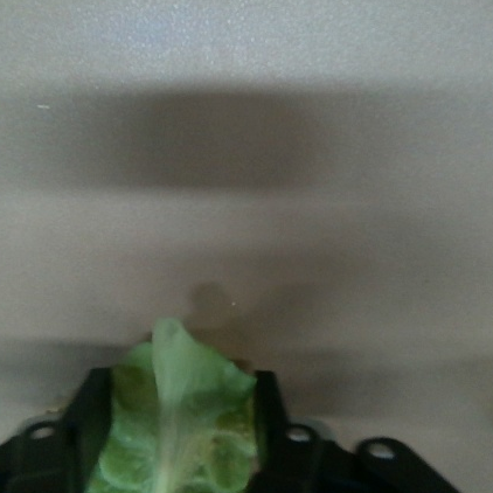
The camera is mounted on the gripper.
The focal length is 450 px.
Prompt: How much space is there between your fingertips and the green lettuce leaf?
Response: 0.020 m

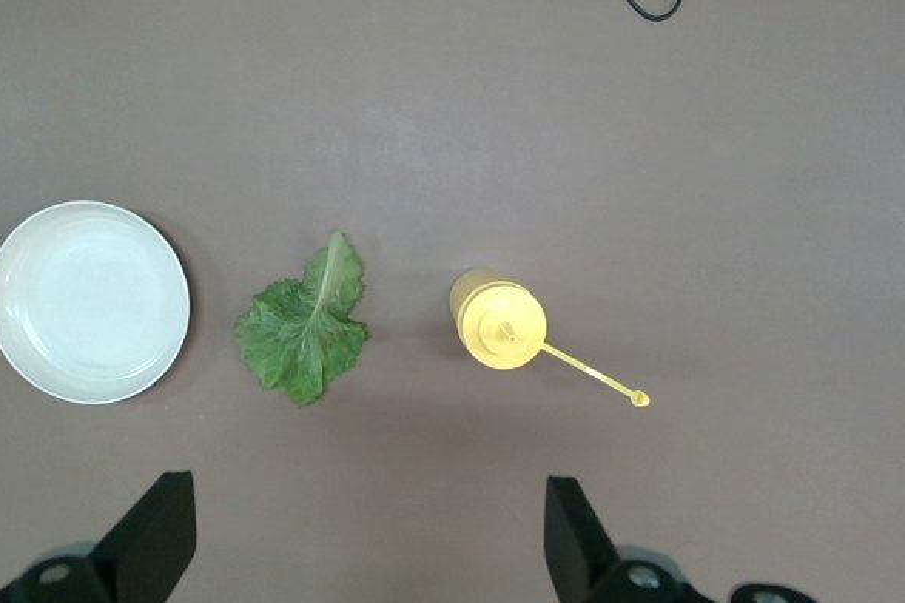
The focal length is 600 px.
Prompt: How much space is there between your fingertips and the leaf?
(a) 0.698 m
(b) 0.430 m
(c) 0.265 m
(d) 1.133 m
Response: b

